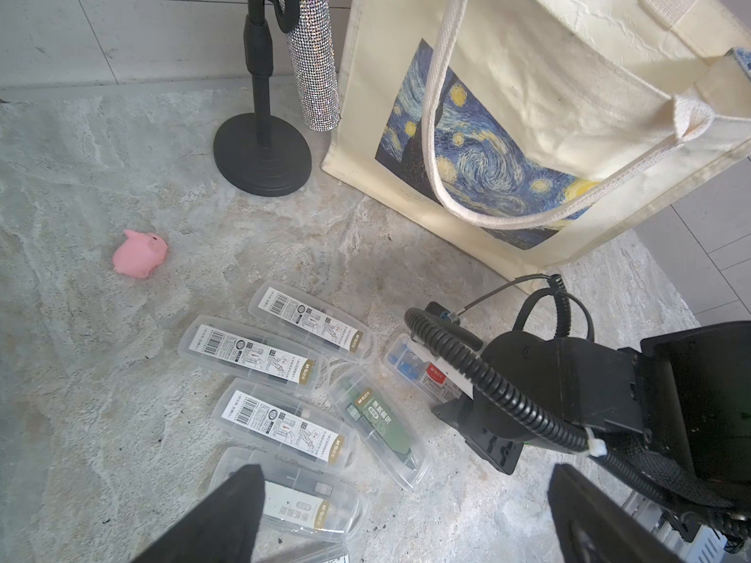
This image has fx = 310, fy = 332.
Q: what in-plane offset gets the end effector aligned with the canvas bag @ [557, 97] in the wrist cam view
Write numbers in words.
A: eleven centimetres right; eleven centimetres up
Q: Give me the side offset to the pink toy pig, measured from the fingertips. Write numbers in words.
A: twenty-five centimetres left
